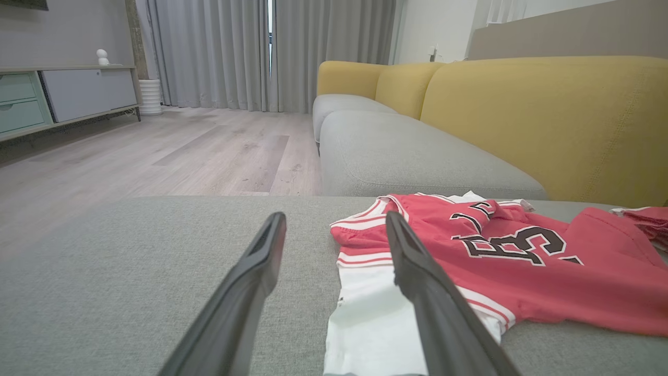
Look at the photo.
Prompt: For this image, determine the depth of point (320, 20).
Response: 3078 mm

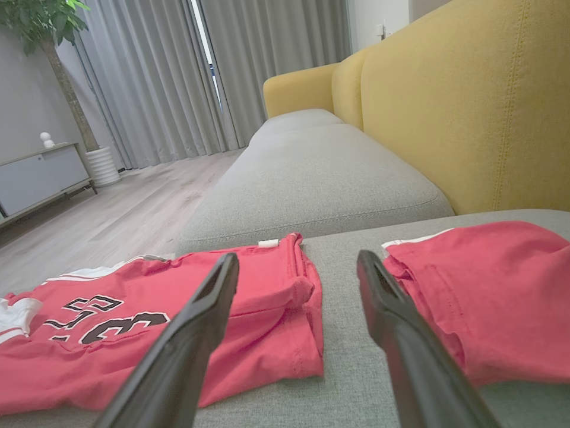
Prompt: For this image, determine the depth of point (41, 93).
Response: 2781 mm

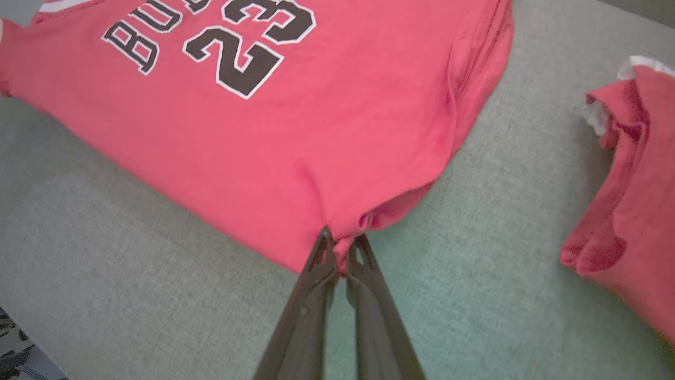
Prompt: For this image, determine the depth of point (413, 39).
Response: 184 mm

